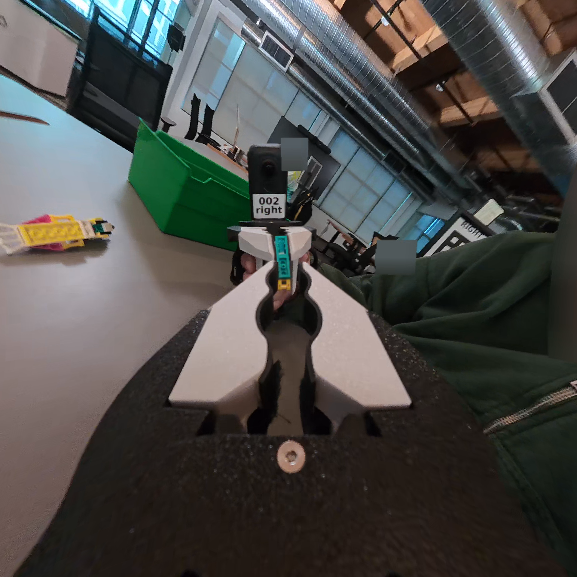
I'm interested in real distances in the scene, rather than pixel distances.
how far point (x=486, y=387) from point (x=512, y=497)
3.2 in
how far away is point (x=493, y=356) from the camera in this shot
9.5 in
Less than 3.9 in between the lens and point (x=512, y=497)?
no
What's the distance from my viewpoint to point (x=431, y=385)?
2.7 in
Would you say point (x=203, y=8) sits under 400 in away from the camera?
yes
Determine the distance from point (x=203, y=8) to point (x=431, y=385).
272.6 in
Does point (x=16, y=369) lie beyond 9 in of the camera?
no
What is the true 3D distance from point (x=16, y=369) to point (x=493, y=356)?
14.5 in
